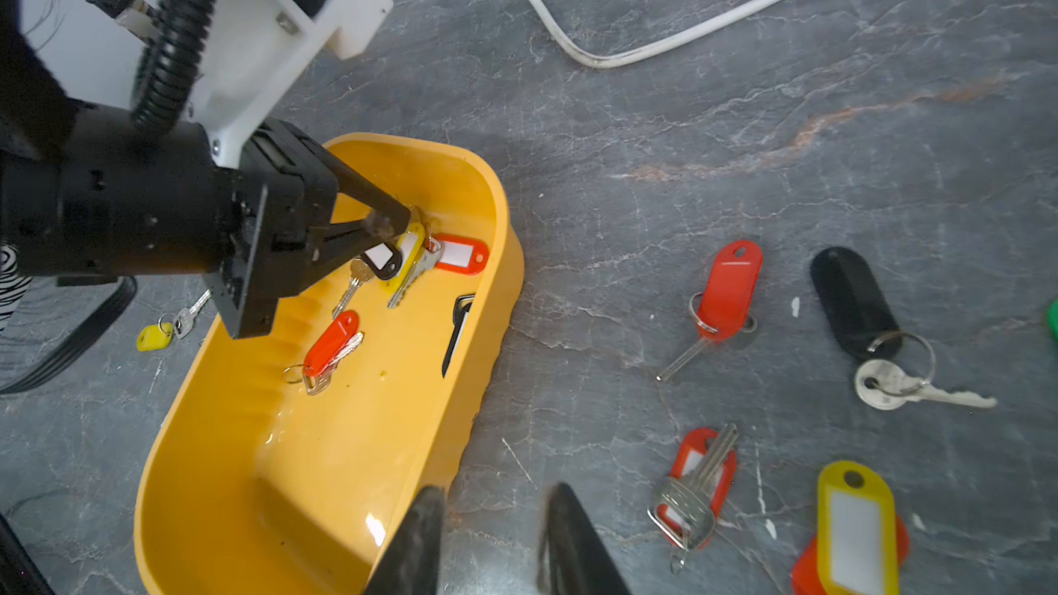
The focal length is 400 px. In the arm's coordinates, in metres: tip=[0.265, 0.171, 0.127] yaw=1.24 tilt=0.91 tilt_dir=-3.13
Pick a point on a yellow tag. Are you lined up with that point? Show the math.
Yellow tag: at (856, 502)
Where the gripper would land if lowered vertically: (593, 465)
Gap right in the image ≈ 0.100 m
Gap up in the image ≈ -0.009 m
Image right, in the arm's axes = (cos(yaw), sin(yaw)) = (cos(1.24), sin(1.24)) = (0.325, 0.946)
Image up, in the arm's axes = (-sin(yaw), cos(yaw)) = (-0.946, 0.325)
Move = gap right × image right + gap up × image up = 0.100 × (0.325, 0.946) + (-0.009) × (-0.946, 0.325) = (0.041, 0.092) m
Goal = tip + move = (0.265, 0.171) + (0.041, 0.092) = (0.306, 0.263) m
Length of the move = √(0.041² + 0.092²) = 0.101 m
Lined up (within 0.02 m)? 0.101 ≥ 0.02, so no
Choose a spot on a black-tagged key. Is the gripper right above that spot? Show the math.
Black-tagged key: at (856, 308)
Where the gripper would land if lowered vertically: (593, 465)
Gap right in the image ≈ 0.119 m
Gap up in the image ≈ 0.061 m
Image right, in the arm's axes = (cos(yaw), sin(yaw)) = (cos(1.24), sin(1.24)) = (0.325, 0.946)
Image up, in the arm's axes = (-sin(yaw), cos(yaw)) = (-0.946, 0.325)
Move = gap right × image right + gap up × image up = 0.119 × (0.325, 0.946) + 0.061 × (-0.946, 0.325) = (-0.019, 0.132) m
Goal = tip + move = (0.265, 0.171) + (-0.019, 0.132) = (0.246, 0.303) m
Length of the move = √((-0.019)² + 0.132²) = 0.133 m
Lined up (within 0.02 m)? 0.133 ≥ 0.02, so no
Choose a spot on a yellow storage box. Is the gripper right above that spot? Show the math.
Yellow storage box: at (283, 479)
Where the gripper would land if lowered vertically: (593, 465)
Gap right in the image ≈ -0.197 m
Gap up in the image ≈ -0.014 m
Image right, in the arm's axes = (cos(yaw), sin(yaw)) = (cos(1.24), sin(1.24)) = (0.325, 0.946)
Image up, in the arm's axes = (-sin(yaw), cos(yaw)) = (-0.946, 0.325)
Move = gap right × image right + gap up × image up = -0.197 × (0.325, 0.946) + (-0.014) × (-0.946, 0.325) = (-0.051, -0.191) m
Goal = tip + move = (0.265, 0.171) + (-0.051, -0.191) = (0.214, -0.020) m
Length of the move = √((-0.051)² + (-0.191)²) = 0.198 m
Lined up (within 0.02 m)? 0.198 ≥ 0.02, so no
